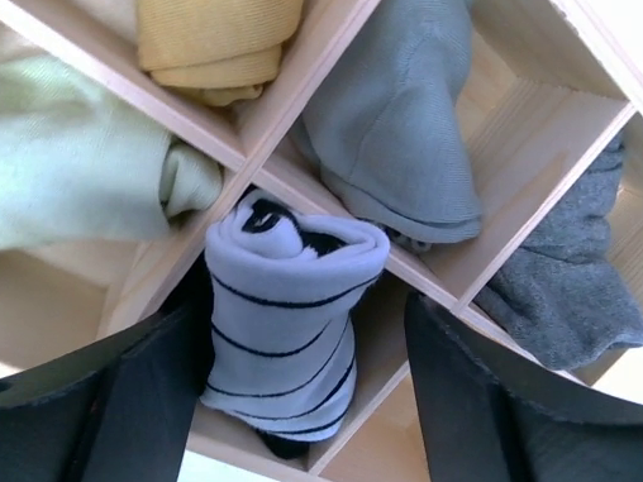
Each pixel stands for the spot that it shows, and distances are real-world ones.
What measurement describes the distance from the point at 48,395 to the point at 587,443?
68mm

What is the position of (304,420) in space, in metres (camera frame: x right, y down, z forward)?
(-0.005, 0.050, 0.137)

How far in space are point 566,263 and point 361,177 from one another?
77 millimetres

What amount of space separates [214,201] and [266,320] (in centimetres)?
3.1

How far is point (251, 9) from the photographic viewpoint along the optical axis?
0.375 feet

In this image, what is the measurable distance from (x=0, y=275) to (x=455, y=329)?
0.133 metres

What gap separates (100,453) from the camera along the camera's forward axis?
81mm

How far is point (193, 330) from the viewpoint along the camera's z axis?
13.3 centimetres

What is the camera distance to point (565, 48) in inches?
5.00

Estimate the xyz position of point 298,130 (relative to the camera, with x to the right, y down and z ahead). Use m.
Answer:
(-0.007, -0.033, 0.147)

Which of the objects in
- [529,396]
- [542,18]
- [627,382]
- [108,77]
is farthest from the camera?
[627,382]

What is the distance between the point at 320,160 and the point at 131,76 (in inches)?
2.12

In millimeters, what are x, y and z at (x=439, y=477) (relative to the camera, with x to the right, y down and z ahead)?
(25, 51, 105)

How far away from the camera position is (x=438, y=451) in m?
0.107

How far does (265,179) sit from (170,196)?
24 millimetres

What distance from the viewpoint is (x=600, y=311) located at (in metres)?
0.158

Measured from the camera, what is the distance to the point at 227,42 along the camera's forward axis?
4.54 inches

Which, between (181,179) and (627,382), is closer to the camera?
(181,179)

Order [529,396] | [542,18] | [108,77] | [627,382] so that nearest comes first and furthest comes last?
[529,396] → [108,77] → [542,18] → [627,382]

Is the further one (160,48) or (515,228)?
(515,228)

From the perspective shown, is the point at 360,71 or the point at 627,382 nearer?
the point at 360,71

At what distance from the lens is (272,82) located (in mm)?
127

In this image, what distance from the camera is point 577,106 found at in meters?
0.140
